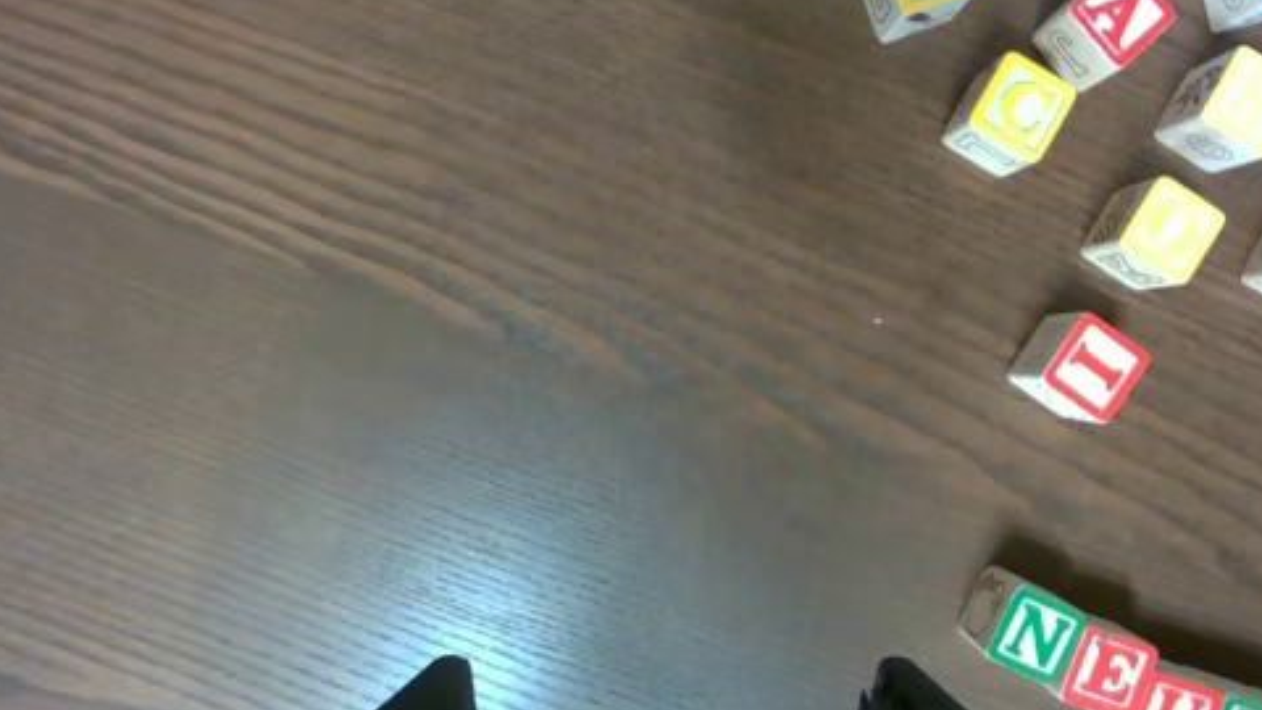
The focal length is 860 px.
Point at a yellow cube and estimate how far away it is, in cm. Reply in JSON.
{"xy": [1150, 237], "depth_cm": 30.4}
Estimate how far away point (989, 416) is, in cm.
33.7
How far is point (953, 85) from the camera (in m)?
0.33
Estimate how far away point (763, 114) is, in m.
0.33
